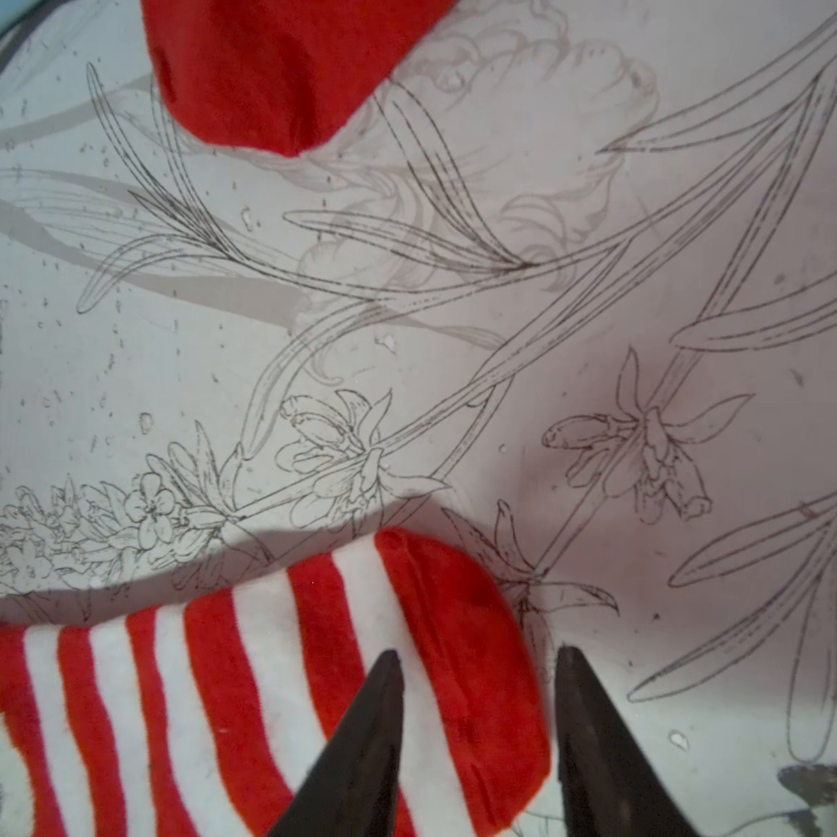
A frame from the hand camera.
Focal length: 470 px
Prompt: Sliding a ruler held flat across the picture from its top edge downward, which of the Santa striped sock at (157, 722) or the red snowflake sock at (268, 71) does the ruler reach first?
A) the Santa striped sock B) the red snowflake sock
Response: B)

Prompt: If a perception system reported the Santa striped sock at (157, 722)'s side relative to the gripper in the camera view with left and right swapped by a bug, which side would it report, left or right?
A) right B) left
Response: A)

